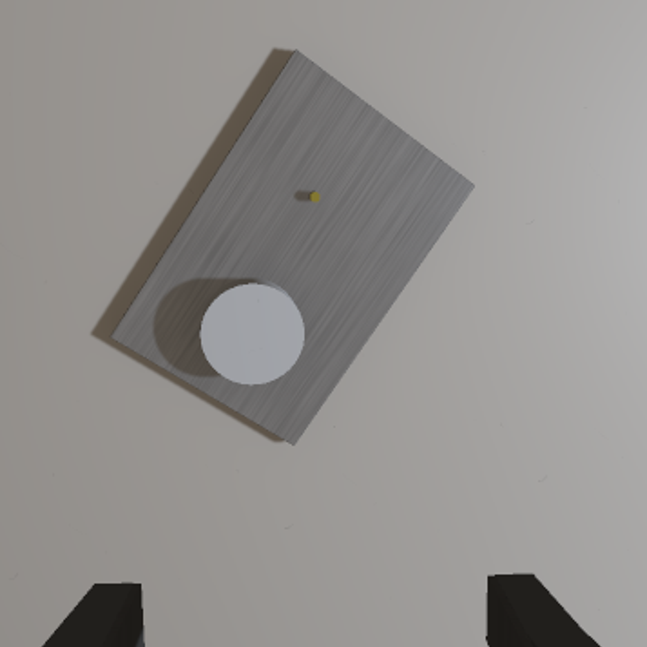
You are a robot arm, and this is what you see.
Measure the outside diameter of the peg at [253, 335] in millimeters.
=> 55
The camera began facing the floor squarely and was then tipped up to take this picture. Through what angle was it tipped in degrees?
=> 15
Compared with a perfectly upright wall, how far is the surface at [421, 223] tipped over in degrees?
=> 90
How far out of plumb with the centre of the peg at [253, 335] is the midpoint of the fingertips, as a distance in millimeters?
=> 16
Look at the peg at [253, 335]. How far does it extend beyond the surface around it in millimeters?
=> 19
